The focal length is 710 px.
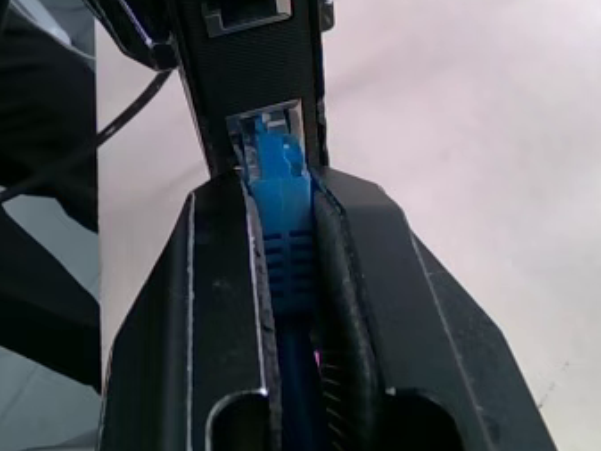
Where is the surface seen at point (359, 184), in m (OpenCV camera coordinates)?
(0.007, -0.005, 0.091)

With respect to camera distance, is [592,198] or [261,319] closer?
[261,319]

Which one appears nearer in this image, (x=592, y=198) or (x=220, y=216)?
(x=220, y=216)

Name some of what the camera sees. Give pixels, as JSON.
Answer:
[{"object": "blue Ethernet cable", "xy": [280, 250]}]

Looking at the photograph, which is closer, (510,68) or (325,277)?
(325,277)

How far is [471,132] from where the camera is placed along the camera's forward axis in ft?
0.838

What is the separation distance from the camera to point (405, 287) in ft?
0.232

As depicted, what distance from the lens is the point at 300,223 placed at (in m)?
0.084

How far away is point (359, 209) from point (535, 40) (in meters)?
0.210

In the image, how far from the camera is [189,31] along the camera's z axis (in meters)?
0.090

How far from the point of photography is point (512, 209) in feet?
0.756

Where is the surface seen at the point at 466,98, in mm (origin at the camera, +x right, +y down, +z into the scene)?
(61, -47, 265)

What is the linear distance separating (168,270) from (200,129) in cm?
3.7

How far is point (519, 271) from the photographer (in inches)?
8.57

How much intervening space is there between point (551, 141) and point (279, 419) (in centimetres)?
19.8

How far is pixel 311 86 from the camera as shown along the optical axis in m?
0.103

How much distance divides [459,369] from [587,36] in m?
0.222

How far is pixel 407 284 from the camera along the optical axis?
0.071m
